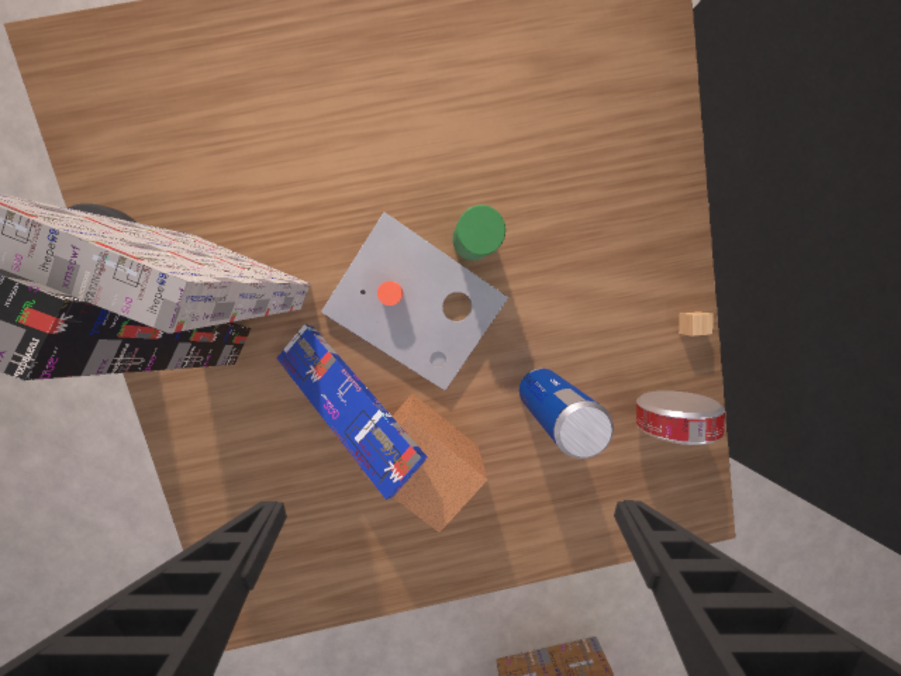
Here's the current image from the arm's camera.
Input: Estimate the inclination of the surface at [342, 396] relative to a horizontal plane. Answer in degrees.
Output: 30
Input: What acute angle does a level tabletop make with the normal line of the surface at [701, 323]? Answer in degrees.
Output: 89
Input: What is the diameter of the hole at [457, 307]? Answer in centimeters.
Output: 3.4
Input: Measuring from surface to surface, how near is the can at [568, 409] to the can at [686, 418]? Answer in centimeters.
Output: 7.9
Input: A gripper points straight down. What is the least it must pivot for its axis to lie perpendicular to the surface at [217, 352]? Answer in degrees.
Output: 90
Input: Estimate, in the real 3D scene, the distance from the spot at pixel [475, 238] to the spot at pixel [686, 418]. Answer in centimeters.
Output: 28.4
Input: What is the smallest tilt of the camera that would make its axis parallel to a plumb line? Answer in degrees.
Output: 9
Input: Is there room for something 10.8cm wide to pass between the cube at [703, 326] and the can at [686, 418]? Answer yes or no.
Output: No
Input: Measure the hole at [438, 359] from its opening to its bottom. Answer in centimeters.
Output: 0.4
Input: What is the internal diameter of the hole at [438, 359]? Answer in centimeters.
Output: 1.9
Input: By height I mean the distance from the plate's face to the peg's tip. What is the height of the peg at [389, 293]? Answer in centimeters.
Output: 2.3
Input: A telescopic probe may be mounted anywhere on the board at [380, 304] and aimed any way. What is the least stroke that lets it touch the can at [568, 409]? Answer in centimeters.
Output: 7.1
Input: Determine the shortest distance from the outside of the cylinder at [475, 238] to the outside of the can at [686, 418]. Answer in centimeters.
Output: 24.2
